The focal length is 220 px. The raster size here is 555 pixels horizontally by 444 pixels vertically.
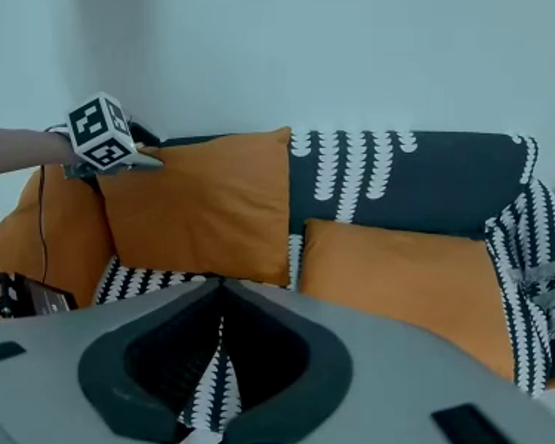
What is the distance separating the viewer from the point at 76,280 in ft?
1.555

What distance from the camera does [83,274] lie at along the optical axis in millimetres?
498

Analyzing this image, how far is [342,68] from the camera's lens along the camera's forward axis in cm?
40.1

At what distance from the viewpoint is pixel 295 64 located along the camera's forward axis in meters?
0.393

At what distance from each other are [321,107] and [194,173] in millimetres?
327

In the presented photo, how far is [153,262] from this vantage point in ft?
1.910

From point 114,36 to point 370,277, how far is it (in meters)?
0.782

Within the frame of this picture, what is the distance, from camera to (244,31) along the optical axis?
331mm

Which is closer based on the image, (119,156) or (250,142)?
(119,156)

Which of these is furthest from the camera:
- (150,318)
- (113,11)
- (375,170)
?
(375,170)

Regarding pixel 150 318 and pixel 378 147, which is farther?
pixel 378 147

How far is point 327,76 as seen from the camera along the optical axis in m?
0.416

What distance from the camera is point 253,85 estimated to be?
1.411ft

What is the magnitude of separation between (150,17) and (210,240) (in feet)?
1.694

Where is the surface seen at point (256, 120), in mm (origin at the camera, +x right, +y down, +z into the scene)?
(-44, -246, 508)

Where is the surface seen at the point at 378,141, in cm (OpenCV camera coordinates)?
(25.0, -18.2, 51.6)

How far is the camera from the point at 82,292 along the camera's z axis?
19.46 inches

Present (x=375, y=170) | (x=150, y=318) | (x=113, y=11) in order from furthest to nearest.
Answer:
(x=375, y=170), (x=113, y=11), (x=150, y=318)

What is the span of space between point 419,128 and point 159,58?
0.659 metres

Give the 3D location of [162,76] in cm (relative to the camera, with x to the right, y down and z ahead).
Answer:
(-25.8, -33.4, 39.5)

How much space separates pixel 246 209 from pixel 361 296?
294mm

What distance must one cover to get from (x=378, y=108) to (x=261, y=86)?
28.0 cm

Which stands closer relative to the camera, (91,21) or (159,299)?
(159,299)
